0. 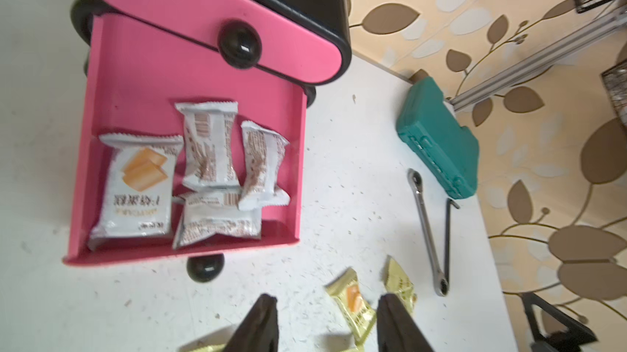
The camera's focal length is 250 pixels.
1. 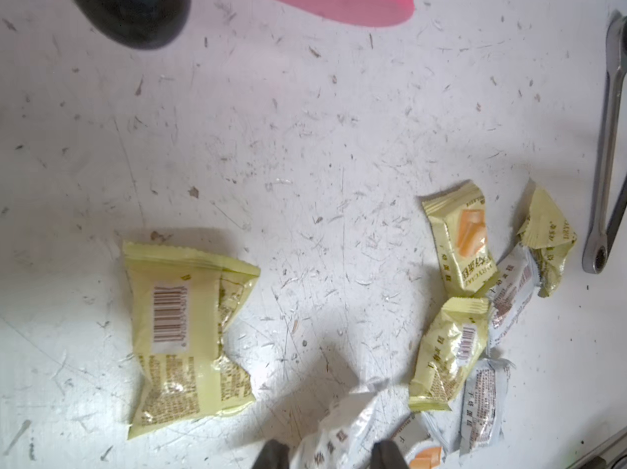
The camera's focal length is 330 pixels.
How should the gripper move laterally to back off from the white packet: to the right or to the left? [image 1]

left

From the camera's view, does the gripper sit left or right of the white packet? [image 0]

right

